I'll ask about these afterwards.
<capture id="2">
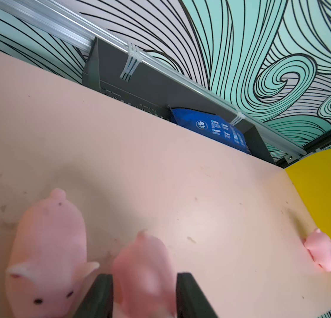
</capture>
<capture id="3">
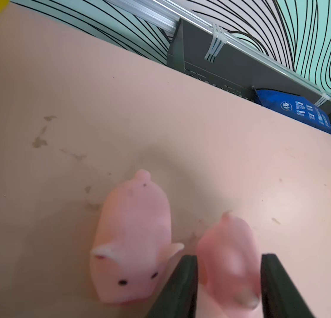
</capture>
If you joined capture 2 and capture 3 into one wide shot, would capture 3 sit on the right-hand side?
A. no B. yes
A.
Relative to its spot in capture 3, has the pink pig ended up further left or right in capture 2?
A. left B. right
A.
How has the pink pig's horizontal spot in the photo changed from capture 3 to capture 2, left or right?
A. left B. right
A.
